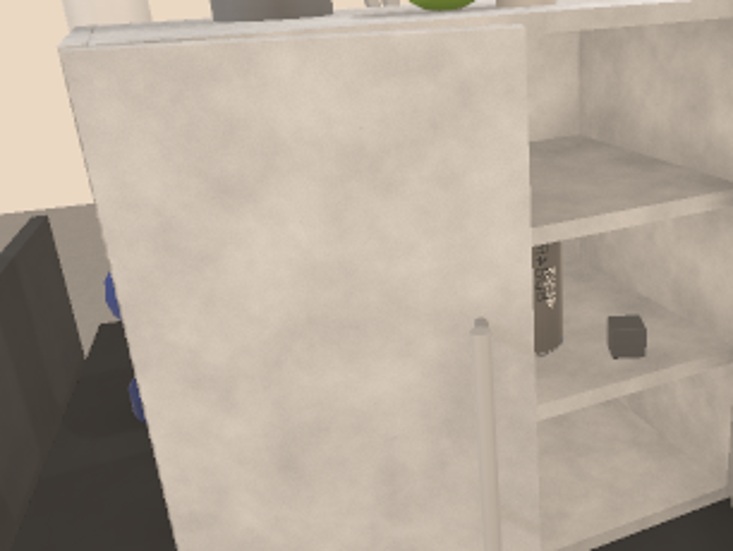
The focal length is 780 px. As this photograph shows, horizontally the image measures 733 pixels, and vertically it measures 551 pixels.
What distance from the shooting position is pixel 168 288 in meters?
0.435

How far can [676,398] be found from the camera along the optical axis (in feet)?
2.314

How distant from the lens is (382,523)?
0.476 meters

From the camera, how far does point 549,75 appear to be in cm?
75.7

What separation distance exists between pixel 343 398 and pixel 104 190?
0.546ft

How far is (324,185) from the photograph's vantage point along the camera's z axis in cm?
40.3

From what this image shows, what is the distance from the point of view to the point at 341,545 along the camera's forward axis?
0.485 metres

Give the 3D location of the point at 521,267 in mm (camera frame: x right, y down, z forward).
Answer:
(83, -4, 405)

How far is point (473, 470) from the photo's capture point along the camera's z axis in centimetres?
45.5

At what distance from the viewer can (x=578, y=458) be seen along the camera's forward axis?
726 mm

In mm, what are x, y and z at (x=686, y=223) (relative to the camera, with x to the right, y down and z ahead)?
(279, -45, 641)

